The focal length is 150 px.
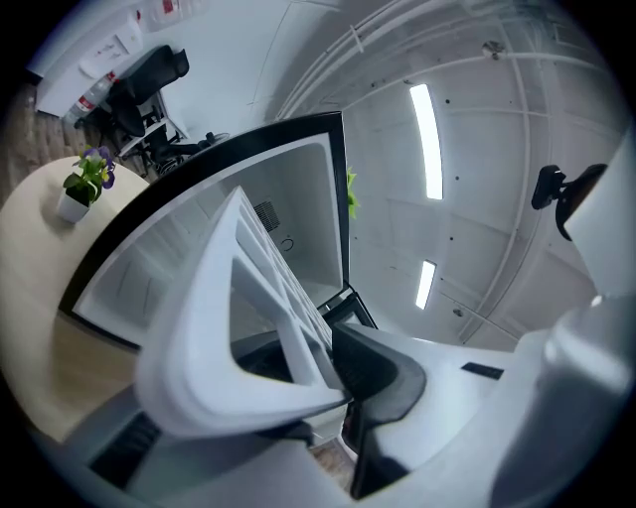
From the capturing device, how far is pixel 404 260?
3.510 m

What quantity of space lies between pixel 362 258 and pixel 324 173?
5.199 metres

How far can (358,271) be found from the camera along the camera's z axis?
5157 millimetres

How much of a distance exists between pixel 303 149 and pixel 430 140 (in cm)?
169.5

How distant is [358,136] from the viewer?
263.2 centimetres

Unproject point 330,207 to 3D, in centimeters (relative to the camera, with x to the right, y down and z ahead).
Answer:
(1.8, -6.9, 22.1)

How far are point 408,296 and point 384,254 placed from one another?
1.369 meters

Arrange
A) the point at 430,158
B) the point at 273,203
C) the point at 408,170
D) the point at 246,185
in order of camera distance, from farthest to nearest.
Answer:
the point at 408,170 → the point at 430,158 → the point at 273,203 → the point at 246,185

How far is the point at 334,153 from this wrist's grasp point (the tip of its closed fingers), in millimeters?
183

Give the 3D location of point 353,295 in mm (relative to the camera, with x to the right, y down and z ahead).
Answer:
(97, 119, 405)

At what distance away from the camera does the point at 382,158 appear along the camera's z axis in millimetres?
2528

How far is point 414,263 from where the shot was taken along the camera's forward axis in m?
3.253

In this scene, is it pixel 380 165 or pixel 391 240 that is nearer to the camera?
pixel 380 165

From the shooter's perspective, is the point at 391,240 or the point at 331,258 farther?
the point at 391,240

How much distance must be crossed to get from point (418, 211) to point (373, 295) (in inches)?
111.38

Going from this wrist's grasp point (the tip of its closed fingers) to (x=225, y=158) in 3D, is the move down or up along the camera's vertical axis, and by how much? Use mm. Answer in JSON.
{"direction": "up", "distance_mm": 137}

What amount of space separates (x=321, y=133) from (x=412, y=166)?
9.484 ft

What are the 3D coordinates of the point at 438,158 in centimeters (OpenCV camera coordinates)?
(118.5, -93.8, 109.2)

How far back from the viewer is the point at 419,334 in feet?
10.468

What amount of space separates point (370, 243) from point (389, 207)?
1520 millimetres

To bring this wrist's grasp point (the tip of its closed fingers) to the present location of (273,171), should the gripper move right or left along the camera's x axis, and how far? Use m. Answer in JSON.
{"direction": "left", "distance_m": 0.114}

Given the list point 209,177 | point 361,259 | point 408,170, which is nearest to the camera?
point 209,177

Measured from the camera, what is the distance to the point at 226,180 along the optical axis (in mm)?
276

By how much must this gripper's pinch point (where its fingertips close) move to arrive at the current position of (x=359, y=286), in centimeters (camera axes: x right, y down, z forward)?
(132.1, 103.8, 462.2)

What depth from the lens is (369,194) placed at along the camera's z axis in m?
3.436

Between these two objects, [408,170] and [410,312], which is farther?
[410,312]

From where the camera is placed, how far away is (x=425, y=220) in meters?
2.468
